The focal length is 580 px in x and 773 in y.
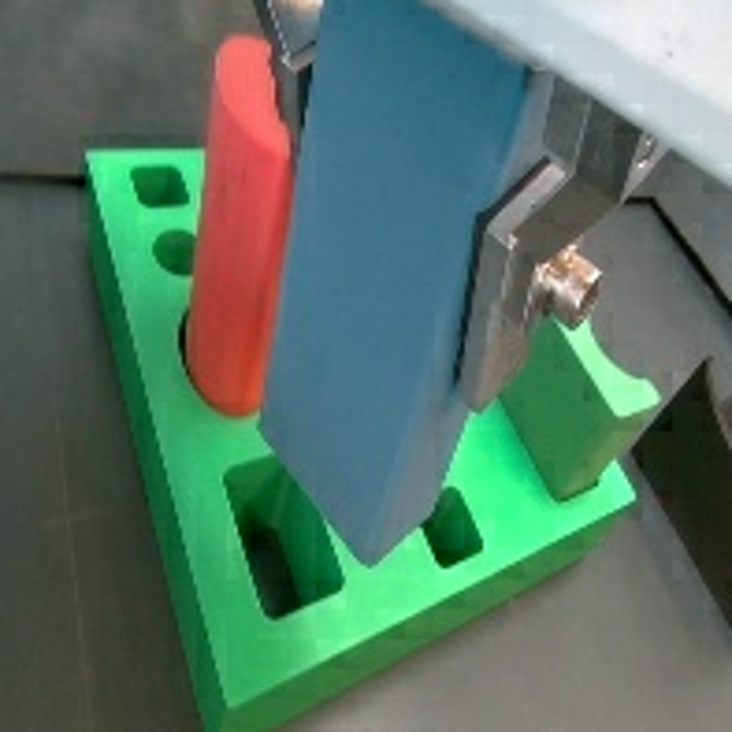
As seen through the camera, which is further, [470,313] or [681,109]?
[470,313]

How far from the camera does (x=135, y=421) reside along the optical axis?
0.890ft

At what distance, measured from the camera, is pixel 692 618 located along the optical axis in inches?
13.68

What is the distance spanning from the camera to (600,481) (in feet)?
1.00

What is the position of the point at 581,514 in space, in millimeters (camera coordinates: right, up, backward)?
(108, -56, -289)

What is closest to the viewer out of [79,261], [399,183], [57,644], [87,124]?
[399,183]

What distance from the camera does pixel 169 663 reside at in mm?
238

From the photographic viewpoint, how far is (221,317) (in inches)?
8.81

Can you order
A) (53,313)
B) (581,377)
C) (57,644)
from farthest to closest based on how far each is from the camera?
(53,313) → (581,377) → (57,644)

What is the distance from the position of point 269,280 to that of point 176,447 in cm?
6.7

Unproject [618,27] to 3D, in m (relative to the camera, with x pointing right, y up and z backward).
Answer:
(0.030, 0.031, -0.071)

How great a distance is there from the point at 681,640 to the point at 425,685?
0.17 m

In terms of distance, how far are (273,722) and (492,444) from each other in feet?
0.47

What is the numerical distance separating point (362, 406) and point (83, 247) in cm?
25.7

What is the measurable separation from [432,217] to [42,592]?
208 mm

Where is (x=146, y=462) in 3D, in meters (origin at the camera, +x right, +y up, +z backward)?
(-0.099, -0.033, -0.260)

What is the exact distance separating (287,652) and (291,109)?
139 mm

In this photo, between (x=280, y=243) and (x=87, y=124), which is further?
(x=87, y=124)

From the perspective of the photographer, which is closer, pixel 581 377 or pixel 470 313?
pixel 470 313

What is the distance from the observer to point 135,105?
1.218 ft

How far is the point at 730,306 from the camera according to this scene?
1.840 ft

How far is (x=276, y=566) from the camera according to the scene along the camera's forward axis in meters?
0.27

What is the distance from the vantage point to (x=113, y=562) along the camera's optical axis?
25.2 cm
